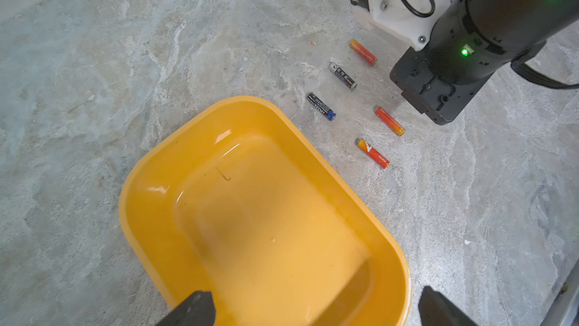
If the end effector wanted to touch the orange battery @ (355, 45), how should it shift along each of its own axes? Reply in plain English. Approximately 47 millimeters right, 71 millimeters up and 286 millimeters forward.
